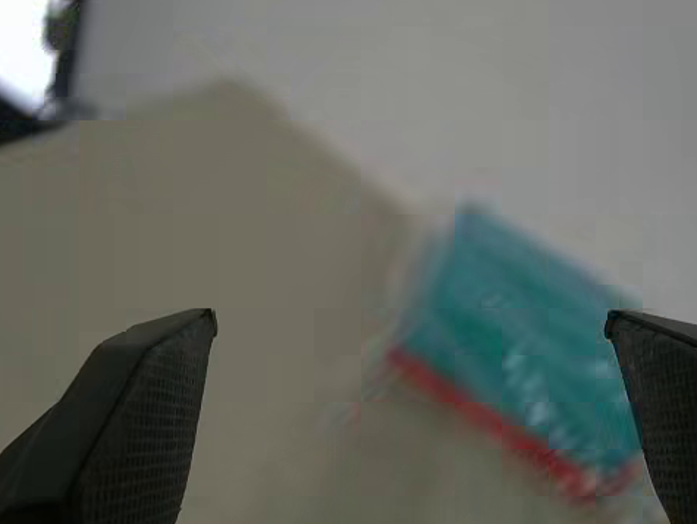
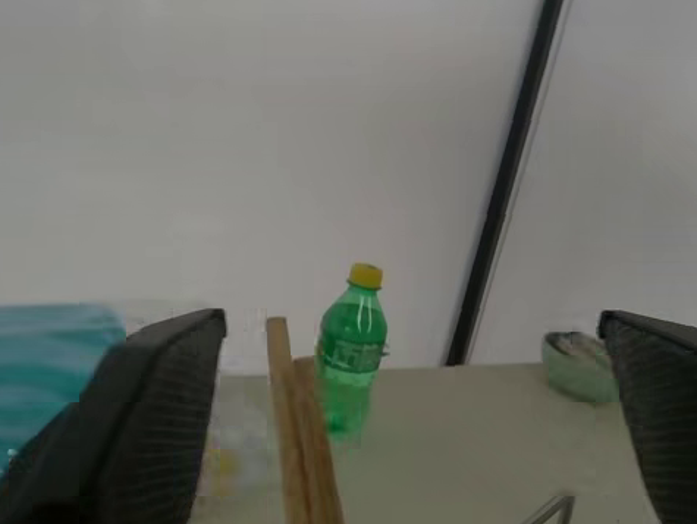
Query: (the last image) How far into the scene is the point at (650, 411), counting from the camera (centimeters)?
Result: Approximately 8.6 cm
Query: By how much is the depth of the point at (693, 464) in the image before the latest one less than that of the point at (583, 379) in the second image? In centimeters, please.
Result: 65.5 cm
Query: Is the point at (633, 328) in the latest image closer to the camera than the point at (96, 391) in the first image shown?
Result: No
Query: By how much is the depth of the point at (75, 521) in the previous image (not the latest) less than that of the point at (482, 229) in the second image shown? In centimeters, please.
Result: 95.1 cm
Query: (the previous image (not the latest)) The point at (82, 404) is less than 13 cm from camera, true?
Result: Yes
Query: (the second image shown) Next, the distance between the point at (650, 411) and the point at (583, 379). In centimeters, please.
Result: Approximately 70.6 cm
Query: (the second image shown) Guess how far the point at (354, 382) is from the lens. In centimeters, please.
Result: Approximately 53.6 cm
